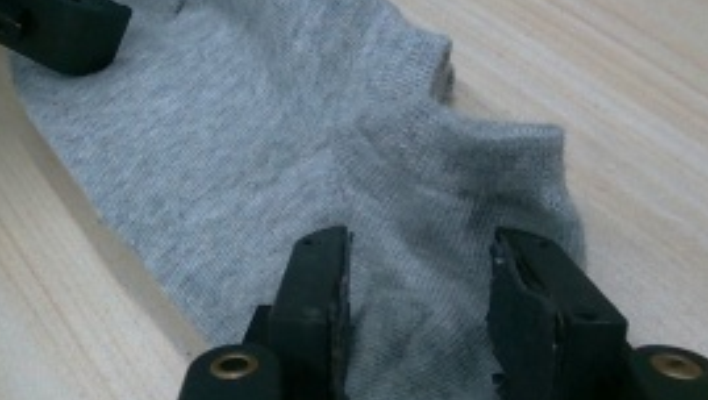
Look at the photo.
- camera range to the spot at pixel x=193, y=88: 13.5 centimeters
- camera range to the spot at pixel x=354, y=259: 9.7 centimeters
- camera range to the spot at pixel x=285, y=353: 6.9 centimeters
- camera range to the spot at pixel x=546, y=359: 7.0 centimeters
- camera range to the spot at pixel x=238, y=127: 12.3 centimeters
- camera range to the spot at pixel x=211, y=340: 9.7 centimeters
